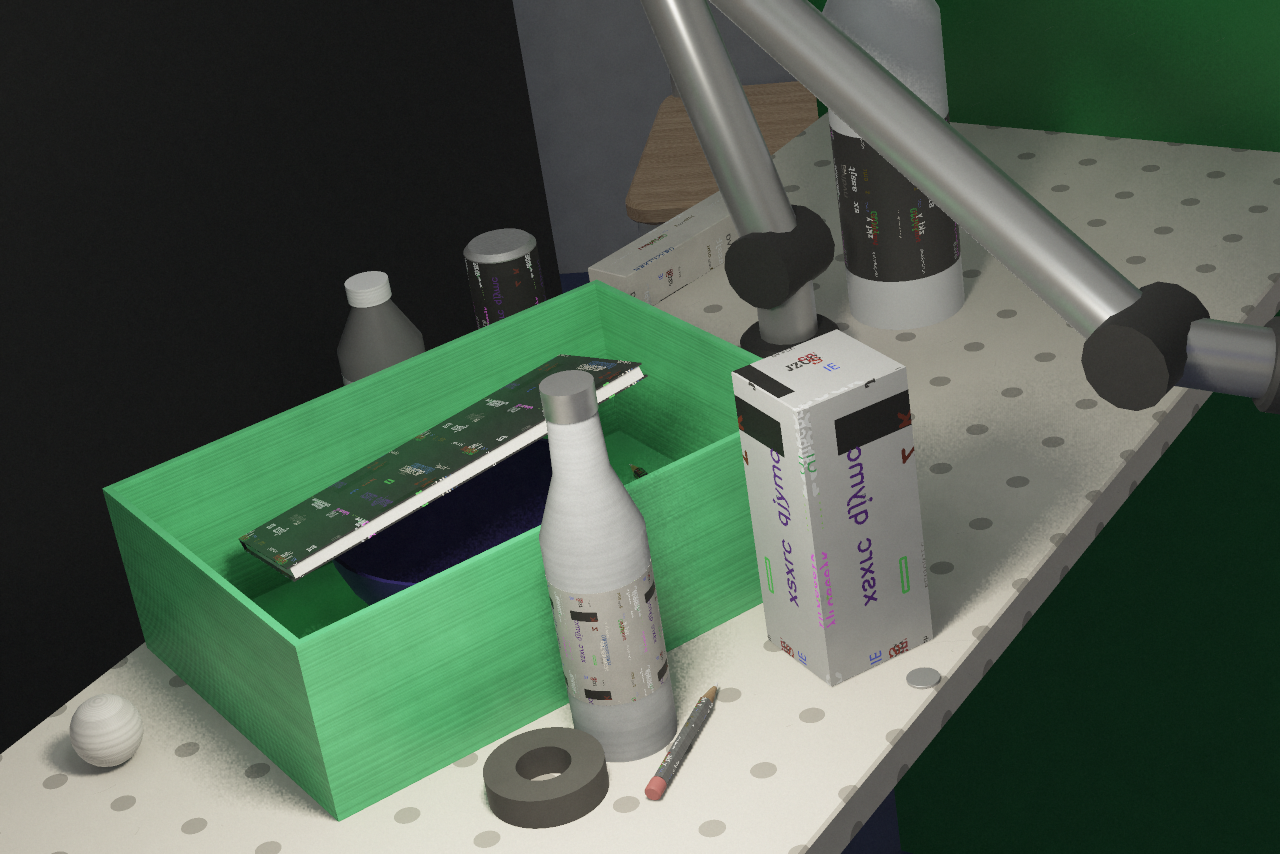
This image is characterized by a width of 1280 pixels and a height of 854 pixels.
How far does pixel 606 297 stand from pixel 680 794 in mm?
441

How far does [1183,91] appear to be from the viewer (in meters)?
2.04

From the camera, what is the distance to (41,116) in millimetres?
1920

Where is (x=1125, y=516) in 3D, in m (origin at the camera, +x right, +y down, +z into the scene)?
(0.456, 0.084, 2.282)

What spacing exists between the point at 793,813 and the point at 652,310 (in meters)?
0.43

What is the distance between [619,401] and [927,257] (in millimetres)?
264

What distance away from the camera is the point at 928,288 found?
1815mm

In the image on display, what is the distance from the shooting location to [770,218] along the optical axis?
171.7 centimetres

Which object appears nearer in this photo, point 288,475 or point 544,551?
point 544,551

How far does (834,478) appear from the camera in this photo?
1374 mm

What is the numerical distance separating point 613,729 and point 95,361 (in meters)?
0.80

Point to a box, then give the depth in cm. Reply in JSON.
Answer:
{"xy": [834, 504], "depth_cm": 138.1}

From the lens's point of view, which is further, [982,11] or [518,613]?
[982,11]

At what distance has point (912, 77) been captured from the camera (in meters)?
1.74

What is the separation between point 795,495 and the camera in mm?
1381

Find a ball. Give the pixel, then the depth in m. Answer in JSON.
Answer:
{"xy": [106, 730], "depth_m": 1.438}

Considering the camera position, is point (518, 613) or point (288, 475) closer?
point (518, 613)

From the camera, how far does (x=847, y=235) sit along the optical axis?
1821 mm

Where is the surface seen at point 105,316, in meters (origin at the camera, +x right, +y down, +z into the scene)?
(-0.443, -0.092, 2.012)
